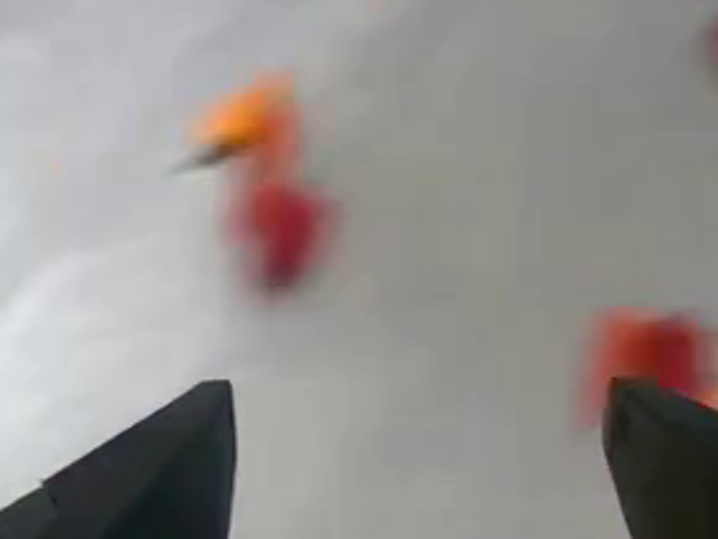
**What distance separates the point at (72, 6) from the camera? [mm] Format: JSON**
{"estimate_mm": 328}

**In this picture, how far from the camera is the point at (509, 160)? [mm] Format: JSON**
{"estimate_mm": 389}

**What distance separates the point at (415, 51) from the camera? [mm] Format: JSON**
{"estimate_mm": 391}

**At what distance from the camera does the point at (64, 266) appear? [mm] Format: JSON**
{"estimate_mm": 290}

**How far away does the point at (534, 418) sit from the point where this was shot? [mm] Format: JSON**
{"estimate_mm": 343}

